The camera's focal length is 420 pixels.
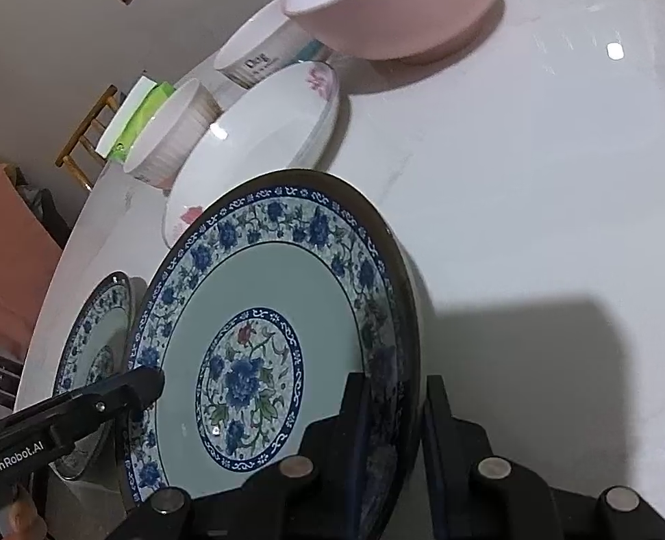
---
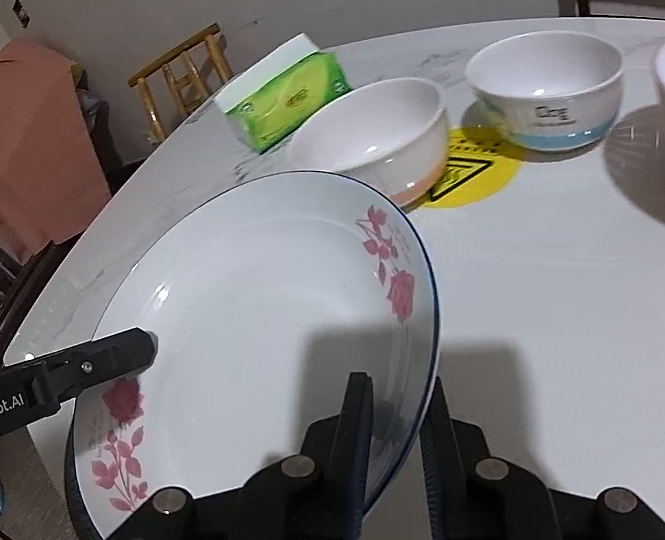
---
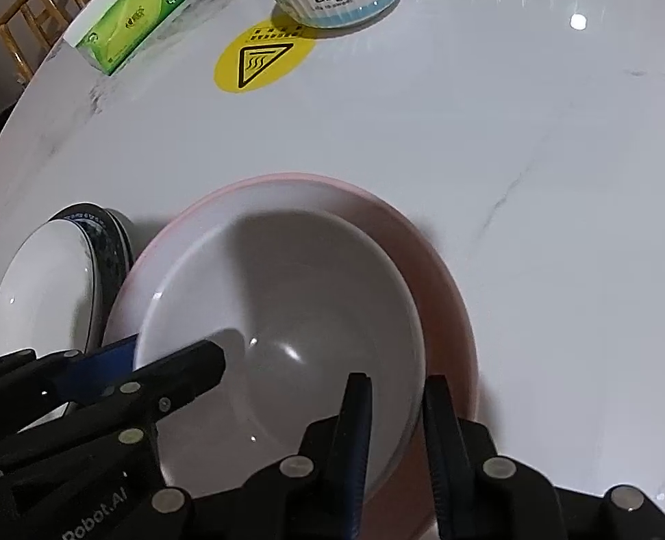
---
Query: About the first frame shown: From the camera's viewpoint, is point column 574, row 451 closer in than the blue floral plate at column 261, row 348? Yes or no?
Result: yes
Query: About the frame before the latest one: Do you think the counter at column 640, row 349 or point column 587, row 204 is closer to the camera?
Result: the counter at column 640, row 349
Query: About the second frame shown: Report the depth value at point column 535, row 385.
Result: approx. 0.173 m
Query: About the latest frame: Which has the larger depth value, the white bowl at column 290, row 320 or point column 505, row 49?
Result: point column 505, row 49
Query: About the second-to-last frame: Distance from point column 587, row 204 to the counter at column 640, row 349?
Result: approx. 0.103 m
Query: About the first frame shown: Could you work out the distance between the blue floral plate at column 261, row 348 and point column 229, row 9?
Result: approx. 1.308 m
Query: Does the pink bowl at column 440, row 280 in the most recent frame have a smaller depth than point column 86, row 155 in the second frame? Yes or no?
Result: yes
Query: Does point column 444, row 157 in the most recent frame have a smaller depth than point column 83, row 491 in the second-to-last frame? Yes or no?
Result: no
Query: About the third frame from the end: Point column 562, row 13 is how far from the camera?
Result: approx. 0.200 m
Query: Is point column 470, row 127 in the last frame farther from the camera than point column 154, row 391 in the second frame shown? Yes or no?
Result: yes
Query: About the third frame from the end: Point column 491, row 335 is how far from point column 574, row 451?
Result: approx. 0.053 m
